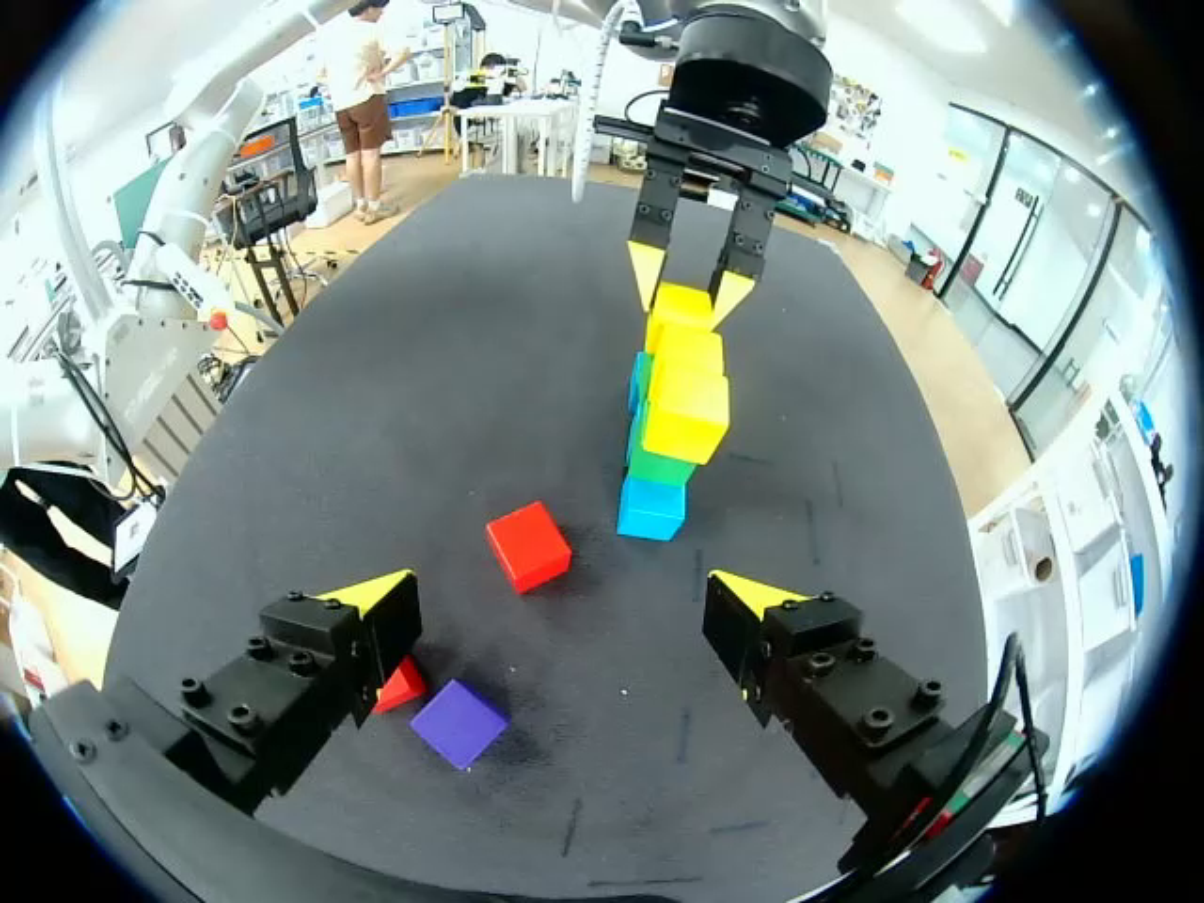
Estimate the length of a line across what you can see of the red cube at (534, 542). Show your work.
Actual span ≈ 3.1 cm
Endpoints: (499, 562), (559, 530)
Span in the image = √((559 − 499)² + (562 − 530)²) = 68 px
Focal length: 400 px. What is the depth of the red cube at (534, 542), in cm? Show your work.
Depth = focal length × actual span / span in the image = 400 × 3.1 / 68 = 18.2 cm
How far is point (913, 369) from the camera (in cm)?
168.2
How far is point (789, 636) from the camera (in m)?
0.062
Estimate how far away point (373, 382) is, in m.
0.269
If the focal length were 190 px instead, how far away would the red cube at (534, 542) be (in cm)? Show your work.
Depth = focal length × actual span / span in the image = 190 × 3.1 / 68 = 8.7 cm
